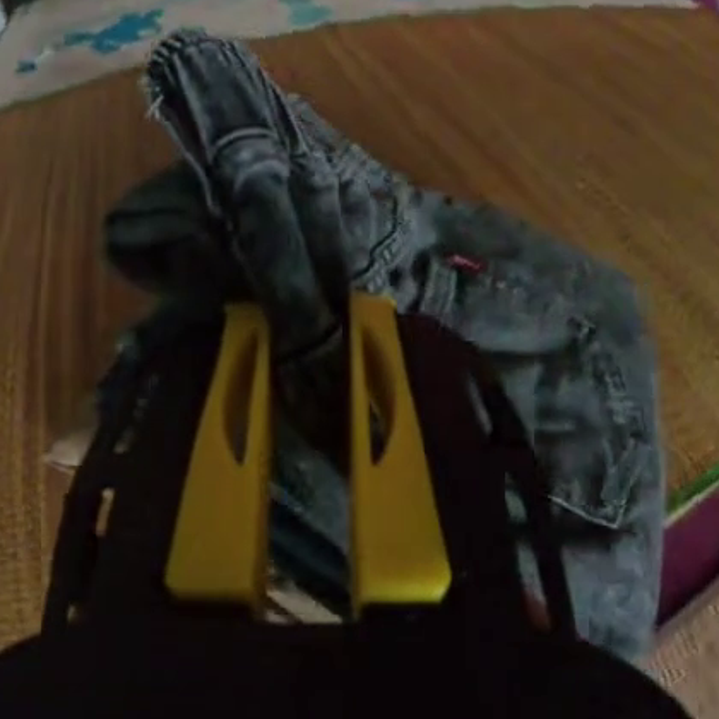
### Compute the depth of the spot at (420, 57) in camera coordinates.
Around 30.4 inches

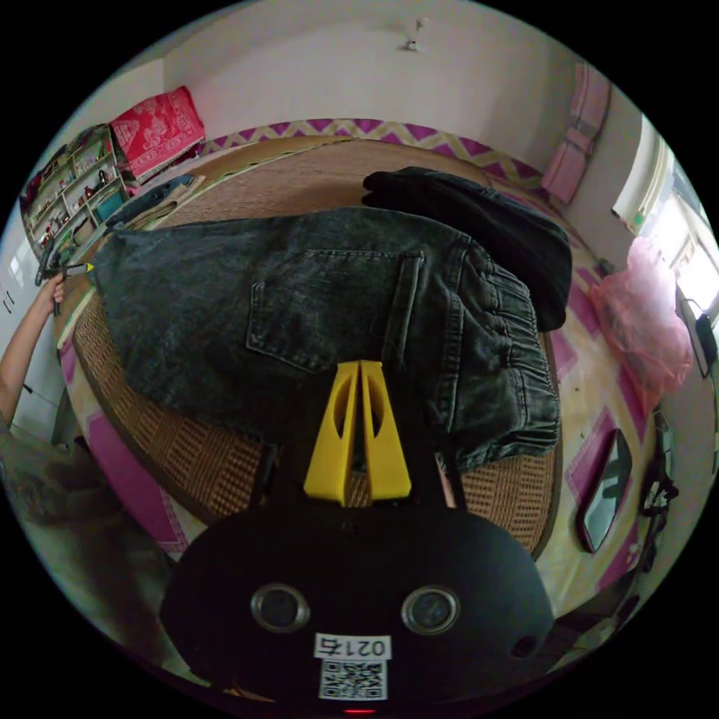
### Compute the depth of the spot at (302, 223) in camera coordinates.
Around 10.7 inches

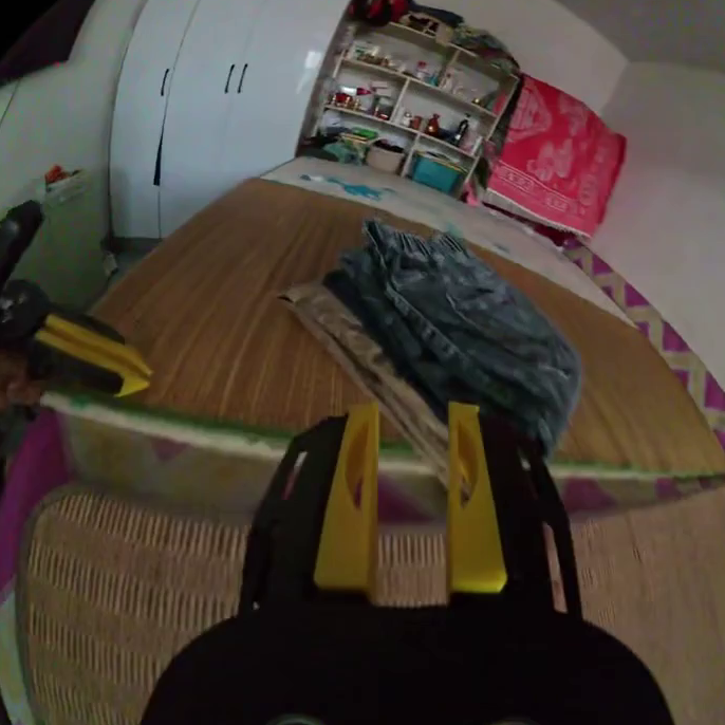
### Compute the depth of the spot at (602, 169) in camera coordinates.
Around 60.2 inches

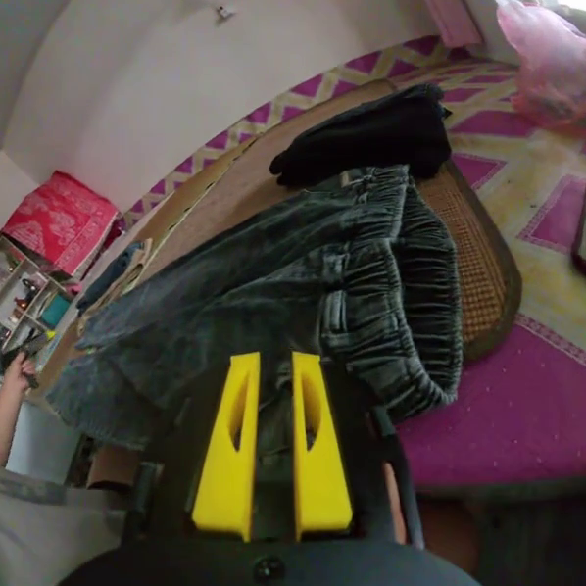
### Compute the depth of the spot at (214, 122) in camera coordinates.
Around 77.5 inches

